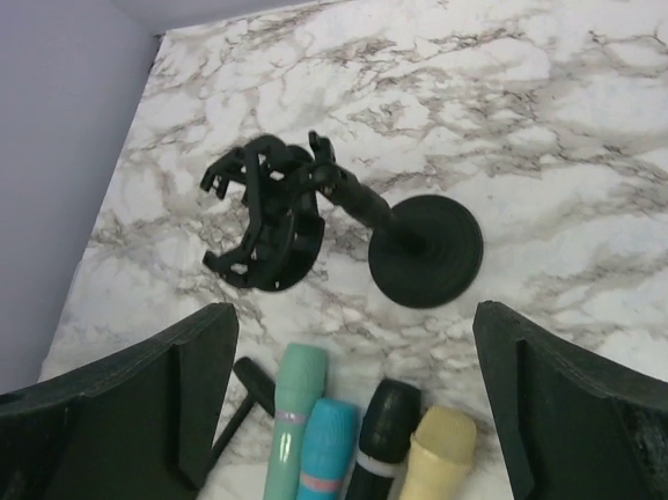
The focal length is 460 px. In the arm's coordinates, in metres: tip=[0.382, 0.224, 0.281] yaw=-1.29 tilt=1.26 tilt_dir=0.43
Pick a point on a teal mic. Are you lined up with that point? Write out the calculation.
Teal mic: pixel (328, 448)
Spot straight below the gripper: (502, 377)
Offset right in the picture ≈ -0.141 m
Offset up in the picture ≈ -0.053 m
Picture right, in the arm's axes = (cos(yaw), sin(yaw)) = (cos(-1.29), sin(-1.29)) = (0.277, -0.961)
Picture up, in the arm's axes = (-sin(yaw), cos(yaw)) = (0.961, 0.277)
Move = offset right * picture right + offset up * picture up = -0.141 * (0.277, -0.961) + (-0.053) * (0.961, 0.277) = (-0.090, 0.121) m
Target = tip + move = (0.382, 0.224) + (-0.090, 0.121) = (0.292, 0.345) m
Length of the move = sqrt((-0.090)^2 + 0.121^2) = 0.151 m
Lined up (within 0.02 m)? 0.151 >= 0.02, so no
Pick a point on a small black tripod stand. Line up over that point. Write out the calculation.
Small black tripod stand: pixel (425, 251)
Spot straight below the gripper: (502, 377)
Offset right in the picture ≈ -0.055 m
Offset up in the picture ≈ 0.114 m
Picture right, in the arm's axes = (cos(yaw), sin(yaw)) = (cos(-1.29), sin(-1.29)) = (0.277, -0.961)
Picture up, in the arm's axes = (-sin(yaw), cos(yaw)) = (0.961, 0.277)
Move = offset right * picture right + offset up * picture up = -0.055 * (0.277, -0.961) + 0.114 * (0.961, 0.277) = (0.094, 0.084) m
Target = tip + move = (0.382, 0.224) + (0.094, 0.084) = (0.476, 0.308) m
Length of the move = sqrt(0.094^2 + 0.084^2) = 0.126 m
Lined up before moving (within 0.02 m)? 0.126 >= 0.02, so no
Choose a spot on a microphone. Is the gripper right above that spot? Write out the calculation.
Microphone: pixel (395, 410)
Spot straight below the gripper: (502, 377)
Offset right in the picture ≈ -0.080 m
Offset up in the picture ≈ -0.024 m
Picture right, in the arm's axes = (cos(yaw), sin(yaw)) = (cos(-1.29), sin(-1.29)) = (0.277, -0.961)
Picture up, in the arm's axes = (-sin(yaw), cos(yaw)) = (0.961, 0.277)
Move = offset right * picture right + offset up * picture up = -0.080 * (0.277, -0.961) + (-0.024) * (0.961, 0.277) = (-0.045, 0.070) m
Target = tip + move = (0.382, 0.224) + (-0.045, 0.070) = (0.337, 0.294) m
Length of the move = sqrt((-0.045)^2 + 0.070^2) = 0.083 m
Lined up (within 0.02 m)? 0.083 >= 0.02, so no
